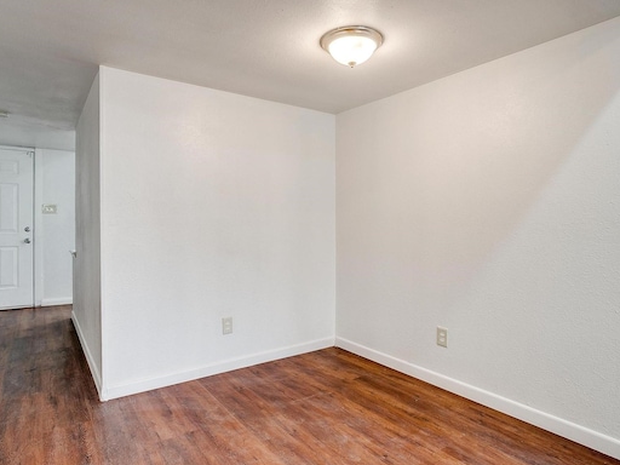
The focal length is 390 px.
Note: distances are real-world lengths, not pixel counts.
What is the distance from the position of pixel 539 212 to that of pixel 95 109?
2911mm

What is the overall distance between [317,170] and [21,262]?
14.0ft

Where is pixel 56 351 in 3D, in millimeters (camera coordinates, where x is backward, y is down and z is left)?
(-3417, 1061, 2260)

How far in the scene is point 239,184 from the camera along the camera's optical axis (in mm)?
3083

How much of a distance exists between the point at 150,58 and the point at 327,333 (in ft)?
8.69

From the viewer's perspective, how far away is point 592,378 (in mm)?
2074

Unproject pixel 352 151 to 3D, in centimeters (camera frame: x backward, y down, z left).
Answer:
(-348, -71, -37)

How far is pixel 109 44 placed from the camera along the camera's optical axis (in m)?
2.15

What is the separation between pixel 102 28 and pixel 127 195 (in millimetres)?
1017

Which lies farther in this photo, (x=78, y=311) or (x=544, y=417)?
(x=78, y=311)

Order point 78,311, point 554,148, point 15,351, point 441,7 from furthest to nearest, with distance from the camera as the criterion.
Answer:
point 78,311 → point 15,351 → point 554,148 → point 441,7

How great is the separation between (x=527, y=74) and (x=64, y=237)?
221 inches

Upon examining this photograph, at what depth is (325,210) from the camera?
363 cm

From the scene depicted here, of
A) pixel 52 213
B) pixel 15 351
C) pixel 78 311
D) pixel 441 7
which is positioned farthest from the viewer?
pixel 52 213

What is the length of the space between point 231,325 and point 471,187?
6.56 ft

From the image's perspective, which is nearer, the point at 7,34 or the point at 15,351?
the point at 7,34

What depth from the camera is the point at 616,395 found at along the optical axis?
6.54 feet

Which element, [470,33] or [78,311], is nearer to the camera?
[470,33]

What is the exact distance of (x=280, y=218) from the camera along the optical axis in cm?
334

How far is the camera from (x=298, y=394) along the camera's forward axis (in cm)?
265

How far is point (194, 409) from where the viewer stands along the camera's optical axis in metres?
2.40

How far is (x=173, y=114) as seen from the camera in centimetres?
275

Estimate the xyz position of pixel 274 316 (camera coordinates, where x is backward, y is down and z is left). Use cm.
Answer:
(-332, 71, 31)
